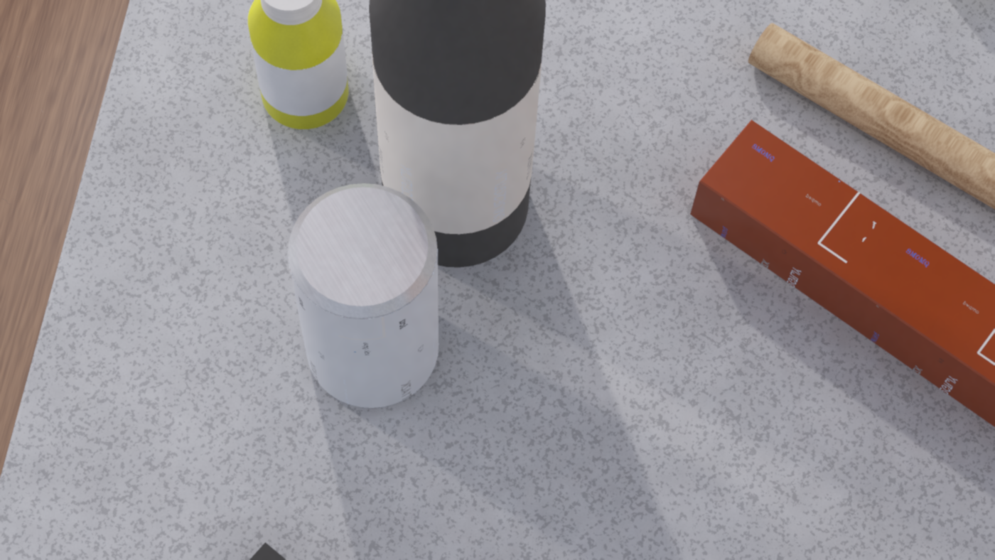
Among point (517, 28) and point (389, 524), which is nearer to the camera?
point (517, 28)

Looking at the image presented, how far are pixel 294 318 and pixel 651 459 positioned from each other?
0.633ft

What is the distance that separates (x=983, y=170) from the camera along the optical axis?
928mm

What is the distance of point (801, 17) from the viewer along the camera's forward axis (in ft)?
3.26

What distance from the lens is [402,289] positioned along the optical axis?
0.79m

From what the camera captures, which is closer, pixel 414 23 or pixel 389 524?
pixel 414 23

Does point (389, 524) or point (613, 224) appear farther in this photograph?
point (613, 224)

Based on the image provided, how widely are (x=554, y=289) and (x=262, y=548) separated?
0.660ft

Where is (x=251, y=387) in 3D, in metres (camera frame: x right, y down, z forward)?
(-0.122, 0.054, 0.896)

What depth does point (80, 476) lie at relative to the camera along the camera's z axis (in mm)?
875

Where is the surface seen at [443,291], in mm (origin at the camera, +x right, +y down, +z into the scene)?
(-27, 6, 920)

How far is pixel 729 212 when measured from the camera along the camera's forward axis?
0.91 m

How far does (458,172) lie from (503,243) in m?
0.10

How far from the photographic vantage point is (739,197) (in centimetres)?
90.2

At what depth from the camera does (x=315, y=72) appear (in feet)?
2.97

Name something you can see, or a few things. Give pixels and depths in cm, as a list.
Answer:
- can [367, 293]: 78.5 cm

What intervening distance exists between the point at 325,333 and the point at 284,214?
0.14 meters

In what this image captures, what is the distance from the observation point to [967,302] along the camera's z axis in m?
0.88
